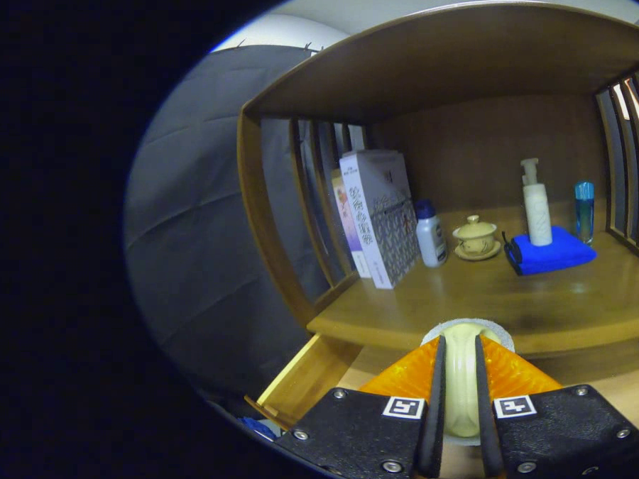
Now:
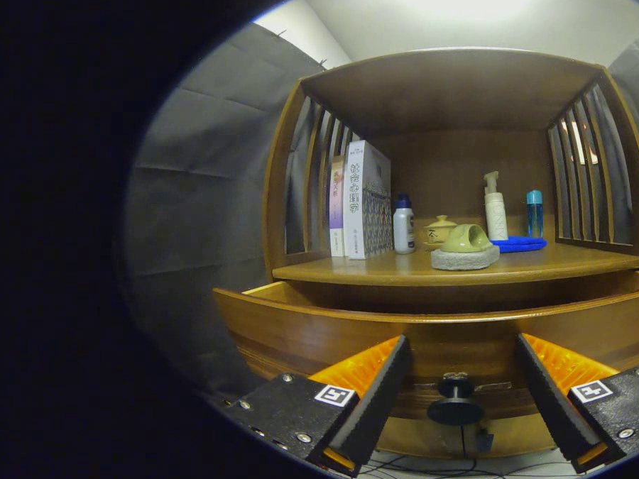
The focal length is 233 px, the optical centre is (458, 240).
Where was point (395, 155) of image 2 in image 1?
[406, 142]
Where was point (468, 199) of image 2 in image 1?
[505, 182]
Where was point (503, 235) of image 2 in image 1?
[547, 238]
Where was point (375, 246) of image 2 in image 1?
[402, 265]
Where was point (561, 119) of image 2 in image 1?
[615, 86]
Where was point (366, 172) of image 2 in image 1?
[370, 192]
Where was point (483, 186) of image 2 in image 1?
[520, 173]
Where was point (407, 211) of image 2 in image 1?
[431, 222]
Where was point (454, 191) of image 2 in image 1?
[486, 175]
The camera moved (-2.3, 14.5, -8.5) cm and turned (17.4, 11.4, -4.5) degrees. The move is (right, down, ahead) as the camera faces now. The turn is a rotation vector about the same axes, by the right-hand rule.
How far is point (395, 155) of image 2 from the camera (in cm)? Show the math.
Same point in image 1: (406, 142)
Lens distortion: too large to triangulate
Depth by eye ≈ 58.3 cm
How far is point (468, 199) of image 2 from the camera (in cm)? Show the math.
Same point in image 1: (505, 182)
Lens distortion: too large to triangulate
Depth by eye ≈ 59.1 cm
